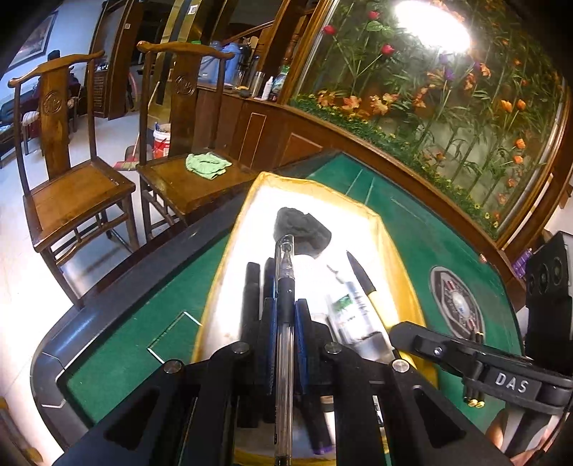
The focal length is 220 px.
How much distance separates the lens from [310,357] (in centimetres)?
7.4

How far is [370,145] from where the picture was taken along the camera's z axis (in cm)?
113.8

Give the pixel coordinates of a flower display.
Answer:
(448, 100)

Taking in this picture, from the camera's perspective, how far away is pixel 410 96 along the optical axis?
0.897 m

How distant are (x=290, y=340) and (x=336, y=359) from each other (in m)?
0.032

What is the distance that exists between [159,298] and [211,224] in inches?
3.96

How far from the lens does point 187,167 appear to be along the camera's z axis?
79.2 centimetres

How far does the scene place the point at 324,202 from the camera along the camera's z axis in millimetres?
283

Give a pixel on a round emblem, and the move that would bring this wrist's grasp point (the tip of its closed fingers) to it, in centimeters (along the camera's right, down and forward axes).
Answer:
(457, 301), offset (32.8, 6.7, 17.8)

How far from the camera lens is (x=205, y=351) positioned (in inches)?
5.02

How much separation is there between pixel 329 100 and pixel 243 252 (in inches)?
53.32

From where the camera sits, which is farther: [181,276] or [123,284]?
[181,276]

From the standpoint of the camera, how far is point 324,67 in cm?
103.5

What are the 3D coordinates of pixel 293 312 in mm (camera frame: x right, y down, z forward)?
(5, 34, 112)

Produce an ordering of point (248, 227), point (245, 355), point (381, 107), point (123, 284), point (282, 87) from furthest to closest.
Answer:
point (282, 87) → point (381, 107) → point (248, 227) → point (123, 284) → point (245, 355)

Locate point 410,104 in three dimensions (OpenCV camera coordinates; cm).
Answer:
(74.9, -83.9, 92.7)

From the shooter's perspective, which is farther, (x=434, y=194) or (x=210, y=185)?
(x=434, y=194)

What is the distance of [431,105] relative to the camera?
0.869 meters

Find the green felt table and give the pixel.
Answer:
(118, 344)

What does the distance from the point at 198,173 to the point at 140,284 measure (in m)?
0.743

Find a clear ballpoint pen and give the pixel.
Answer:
(285, 272)

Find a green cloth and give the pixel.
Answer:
(206,165)

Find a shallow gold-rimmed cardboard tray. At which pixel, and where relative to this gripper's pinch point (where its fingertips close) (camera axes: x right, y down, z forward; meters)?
(247, 201), offset (-0.036, -0.082, 0.089)
